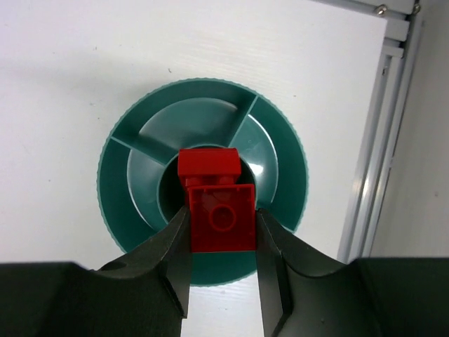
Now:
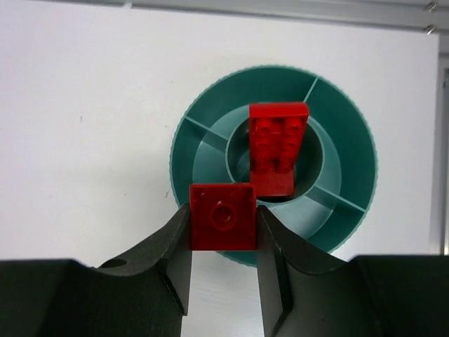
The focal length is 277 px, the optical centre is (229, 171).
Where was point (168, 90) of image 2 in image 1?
[93, 63]
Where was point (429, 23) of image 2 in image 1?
[382, 3]
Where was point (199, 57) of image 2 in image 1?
[129, 22]
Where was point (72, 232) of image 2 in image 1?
out of view
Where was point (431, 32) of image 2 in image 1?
[382, 13]
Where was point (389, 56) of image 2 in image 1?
[337, 40]
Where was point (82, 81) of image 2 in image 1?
out of view
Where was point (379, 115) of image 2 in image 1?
[319, 105]
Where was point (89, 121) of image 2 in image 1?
out of view
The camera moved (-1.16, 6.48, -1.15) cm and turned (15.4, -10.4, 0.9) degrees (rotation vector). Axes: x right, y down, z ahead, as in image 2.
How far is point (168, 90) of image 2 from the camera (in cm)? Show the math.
Match in image 1: (93, 63)
Lens distortion: small
Corrected for the turn = (93, 63) rotated by (-15.4, 10.4, -0.9) degrees = (156, 148)
Shift in y = 148 - 90 = 58 px
Pixels from centre = 148 - 171 = -23 px
Depth = (focal length · move down - pixels from centre · move ahead) / shift = (277 · 6.48 - (-23) · (-1.15)) / 58 = (1794.96 - 26.45) / 58 = 1768.51 / 58 = 30.5 cm
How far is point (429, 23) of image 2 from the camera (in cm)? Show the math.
Match in image 1: (382, 3)
Lens distortion: small
Corrected for the turn = (382, 3) rotated by (-15.4, 10.4, -0.9) degrees = (429, 77)
Shift in y = 77 - 23 = 54 px
Pixels from centre = 77 - 171 = -94 px
Depth = (focal length · move down - pixels from centre · move ahead) / shift = (277 · 6.48 - (-94) · (-1.15)) / 54 = (1794.96 - 108.1) / 54 = 1686.86 / 54 = 31.2 cm
